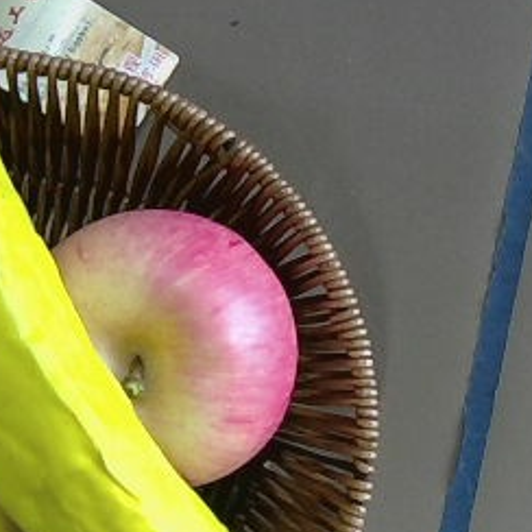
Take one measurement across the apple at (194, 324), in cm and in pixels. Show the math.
True span ≈ 7.5 cm
Edges: (126, 212), (265, 442)
Span in the image = √((265 − 126)² + (442 − 212)²) = 269 px
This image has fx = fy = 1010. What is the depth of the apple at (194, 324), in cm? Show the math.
Depth = focal length × true span ÷ span in the image = 1010 × 7.5 ÷ 269 = 28.2 cm
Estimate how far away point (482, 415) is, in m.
0.352
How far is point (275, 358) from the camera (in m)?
0.281
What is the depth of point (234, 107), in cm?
34.9
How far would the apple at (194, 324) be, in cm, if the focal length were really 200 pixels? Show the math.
Depth = focal length × true span ÷ span in the image = 200 × 7.5 ÷ 269 = 5.6 cm
